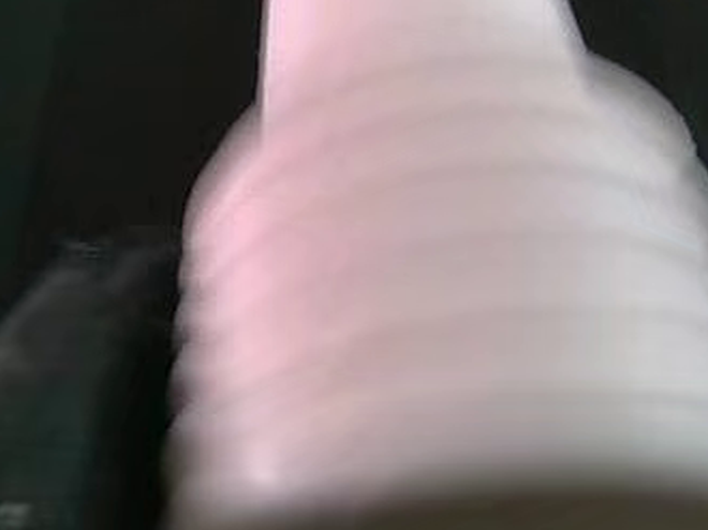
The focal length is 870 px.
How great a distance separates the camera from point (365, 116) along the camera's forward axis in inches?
2.67

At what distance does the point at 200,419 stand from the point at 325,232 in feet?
0.05

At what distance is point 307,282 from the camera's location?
2.47 inches

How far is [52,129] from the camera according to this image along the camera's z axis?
14.9cm

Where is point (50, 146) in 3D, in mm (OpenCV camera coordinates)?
(-52, -20, 147)

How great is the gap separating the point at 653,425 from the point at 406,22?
39 mm

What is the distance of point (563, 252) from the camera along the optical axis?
0.202 ft

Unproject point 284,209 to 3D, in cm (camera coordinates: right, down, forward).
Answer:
(-0.5, -0.4, 6.7)

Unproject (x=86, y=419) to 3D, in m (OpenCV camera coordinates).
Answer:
(-0.019, 0.011, 0.064)

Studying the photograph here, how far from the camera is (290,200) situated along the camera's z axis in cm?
6.7

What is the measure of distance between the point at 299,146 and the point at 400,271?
0.01 meters

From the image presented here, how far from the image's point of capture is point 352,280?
0.201ft

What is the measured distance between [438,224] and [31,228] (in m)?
0.09

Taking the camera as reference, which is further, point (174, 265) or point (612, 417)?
point (174, 265)

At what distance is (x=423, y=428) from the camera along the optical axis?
0.06 m

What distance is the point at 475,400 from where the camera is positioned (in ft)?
0.18

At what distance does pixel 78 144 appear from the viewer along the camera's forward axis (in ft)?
0.48
